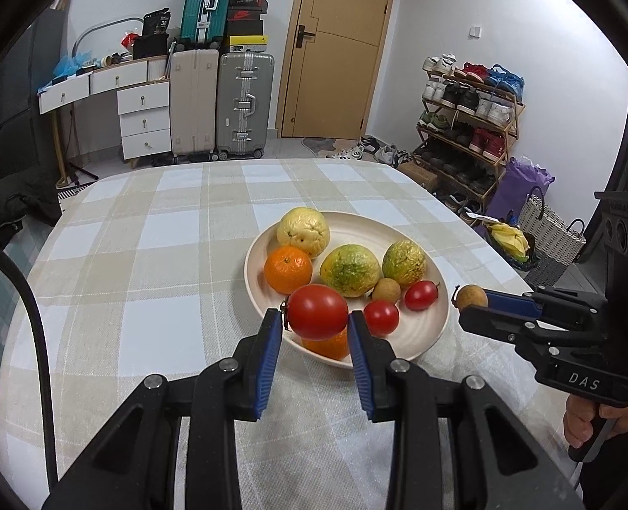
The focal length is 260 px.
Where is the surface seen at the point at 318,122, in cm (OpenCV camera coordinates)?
(4.6, -124.0, 215.4)

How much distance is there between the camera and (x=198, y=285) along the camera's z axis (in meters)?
0.22

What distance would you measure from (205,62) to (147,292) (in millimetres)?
1536

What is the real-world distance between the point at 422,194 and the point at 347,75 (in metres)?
2.10

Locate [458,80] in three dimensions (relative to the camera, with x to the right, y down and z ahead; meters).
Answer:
(0.887, -1.069, 1.102)

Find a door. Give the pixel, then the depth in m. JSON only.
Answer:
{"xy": [333, 61], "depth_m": 1.766}

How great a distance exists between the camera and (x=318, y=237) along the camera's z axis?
0.23 meters

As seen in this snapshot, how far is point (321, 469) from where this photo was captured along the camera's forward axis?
0.12 m

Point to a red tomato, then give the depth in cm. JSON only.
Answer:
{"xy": [317, 312], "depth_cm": 11.4}

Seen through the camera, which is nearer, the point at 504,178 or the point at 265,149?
the point at 504,178

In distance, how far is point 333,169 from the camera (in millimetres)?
488

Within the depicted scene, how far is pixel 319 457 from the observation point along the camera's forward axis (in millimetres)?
127

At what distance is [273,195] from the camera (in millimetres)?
371

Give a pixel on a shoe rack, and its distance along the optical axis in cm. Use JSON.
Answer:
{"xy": [470, 115], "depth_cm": 112.2}

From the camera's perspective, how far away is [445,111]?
4.598 ft

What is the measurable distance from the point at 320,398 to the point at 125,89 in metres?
1.73

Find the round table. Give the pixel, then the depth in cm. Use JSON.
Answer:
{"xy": [155, 248], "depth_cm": 24.6}

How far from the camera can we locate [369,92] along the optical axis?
2111 millimetres

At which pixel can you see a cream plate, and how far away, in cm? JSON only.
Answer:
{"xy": [428, 334], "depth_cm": 19.9}

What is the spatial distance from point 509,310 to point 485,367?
0.288 feet

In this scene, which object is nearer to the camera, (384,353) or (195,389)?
(195,389)
